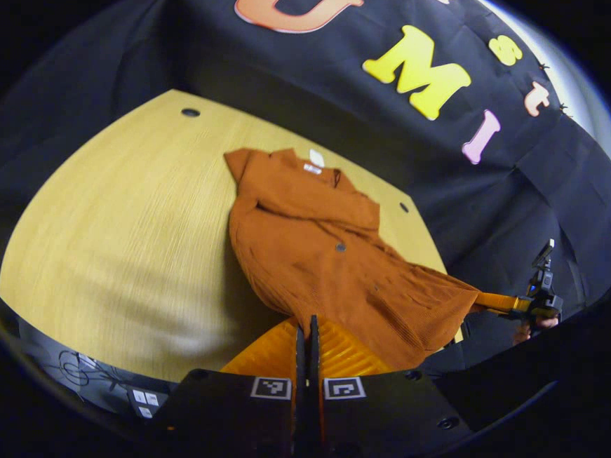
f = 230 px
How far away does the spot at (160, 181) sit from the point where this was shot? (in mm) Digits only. 309
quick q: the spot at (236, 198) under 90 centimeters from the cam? Yes
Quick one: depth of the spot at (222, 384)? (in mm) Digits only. 58
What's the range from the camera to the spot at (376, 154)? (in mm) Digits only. 747
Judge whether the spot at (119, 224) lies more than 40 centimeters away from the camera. No
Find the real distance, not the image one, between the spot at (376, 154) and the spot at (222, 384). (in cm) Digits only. 83.4
